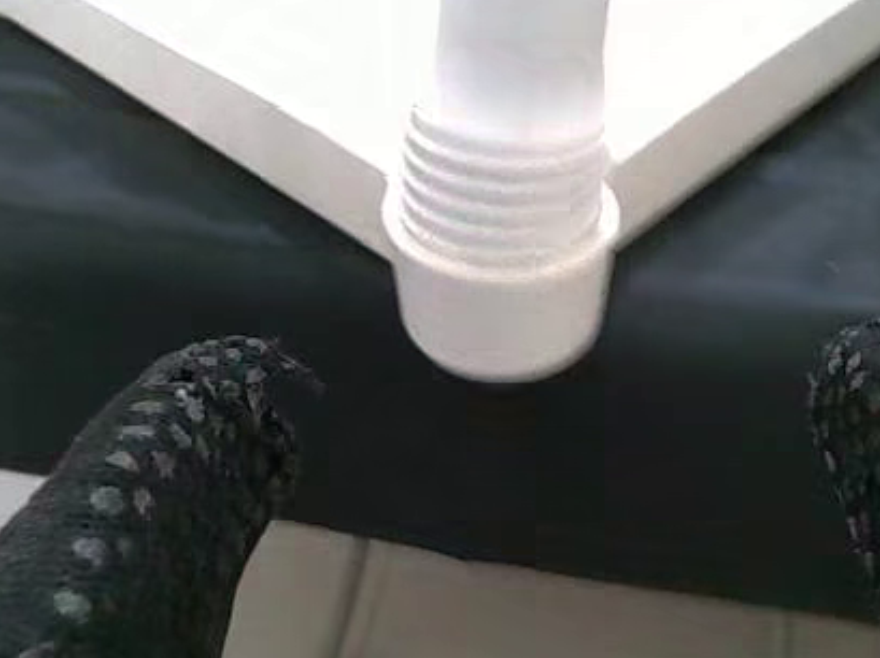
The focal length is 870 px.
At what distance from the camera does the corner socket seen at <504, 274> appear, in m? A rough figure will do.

0.20 meters

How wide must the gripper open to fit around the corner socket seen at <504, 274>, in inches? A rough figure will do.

2 inches

